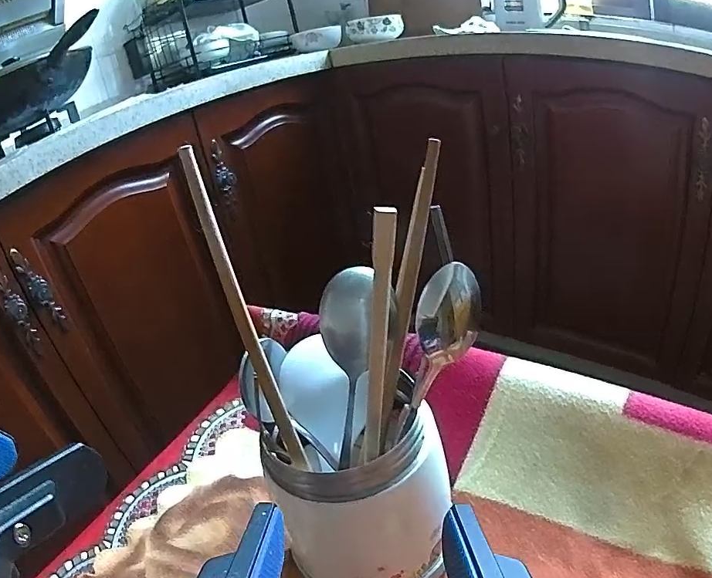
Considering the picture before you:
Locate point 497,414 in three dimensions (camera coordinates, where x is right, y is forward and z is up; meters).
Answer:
(0.101, 0.317, -0.086)

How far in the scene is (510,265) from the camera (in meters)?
1.039

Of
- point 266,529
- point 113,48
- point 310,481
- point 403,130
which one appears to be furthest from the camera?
point 113,48

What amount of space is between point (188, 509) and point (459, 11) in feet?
4.780

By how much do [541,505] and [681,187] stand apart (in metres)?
0.734

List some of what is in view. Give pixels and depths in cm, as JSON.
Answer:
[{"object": "dish rack", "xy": [213, 32], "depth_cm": 113.8}, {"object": "white utensil holder", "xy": [364, 529], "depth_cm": 20.0}, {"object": "white spoon", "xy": [313, 375], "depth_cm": 23.4}, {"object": "patterned blanket", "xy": [645, 545], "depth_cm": 23.0}, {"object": "wok", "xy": [20, 97], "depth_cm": 65.3}]

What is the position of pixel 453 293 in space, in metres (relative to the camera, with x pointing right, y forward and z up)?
(0.041, 0.201, -0.001)

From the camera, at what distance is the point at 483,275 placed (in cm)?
109.8

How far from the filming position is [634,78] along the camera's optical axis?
0.682 m

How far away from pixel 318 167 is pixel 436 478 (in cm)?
95.7

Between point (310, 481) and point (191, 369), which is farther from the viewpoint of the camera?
point (191, 369)

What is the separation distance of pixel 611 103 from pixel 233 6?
121.0cm

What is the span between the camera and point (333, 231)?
3.857 ft

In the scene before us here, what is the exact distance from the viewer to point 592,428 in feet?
0.930

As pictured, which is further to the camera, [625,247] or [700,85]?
[625,247]

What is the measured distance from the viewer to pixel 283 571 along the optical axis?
0.272 metres

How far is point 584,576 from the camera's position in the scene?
0.752 feet

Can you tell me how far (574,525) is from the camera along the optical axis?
0.258 meters
